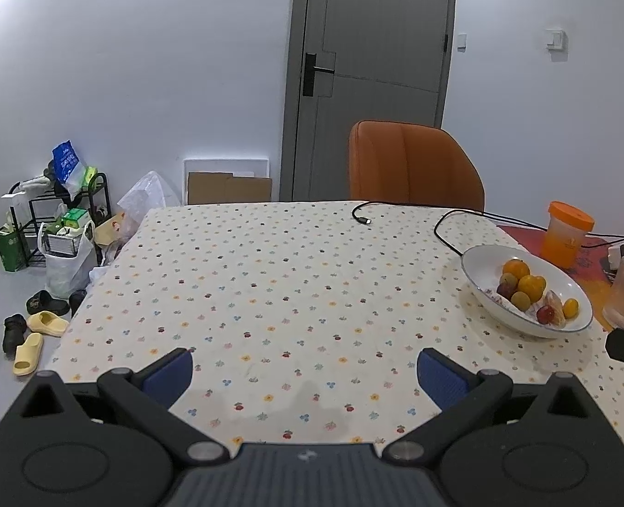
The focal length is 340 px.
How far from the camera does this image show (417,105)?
1.739m

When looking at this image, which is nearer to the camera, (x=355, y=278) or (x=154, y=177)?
(x=355, y=278)

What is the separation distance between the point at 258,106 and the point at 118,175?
2.834 ft

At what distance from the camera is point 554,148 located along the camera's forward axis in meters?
0.985

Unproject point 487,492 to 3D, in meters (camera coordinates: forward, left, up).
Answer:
(0.042, -0.030, -0.040)

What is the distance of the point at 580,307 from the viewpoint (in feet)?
1.197

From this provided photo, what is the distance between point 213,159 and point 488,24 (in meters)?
1.582

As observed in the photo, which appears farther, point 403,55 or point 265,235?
point 403,55

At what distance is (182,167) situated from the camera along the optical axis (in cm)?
172.6

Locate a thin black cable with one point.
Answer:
(436,231)

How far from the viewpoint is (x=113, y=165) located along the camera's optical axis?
1.640 meters

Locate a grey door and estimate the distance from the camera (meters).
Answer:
[375, 55], 1.584 meters

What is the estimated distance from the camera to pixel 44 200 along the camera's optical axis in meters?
1.556

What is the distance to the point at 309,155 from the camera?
180.3cm

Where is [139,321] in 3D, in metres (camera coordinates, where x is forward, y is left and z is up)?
(0.327, 0.184, -0.071)

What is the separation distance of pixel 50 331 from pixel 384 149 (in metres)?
1.511

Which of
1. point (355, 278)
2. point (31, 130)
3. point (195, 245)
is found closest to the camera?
point (355, 278)

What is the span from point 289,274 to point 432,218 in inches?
14.33

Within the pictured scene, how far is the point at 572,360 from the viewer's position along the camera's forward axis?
31.4 centimetres
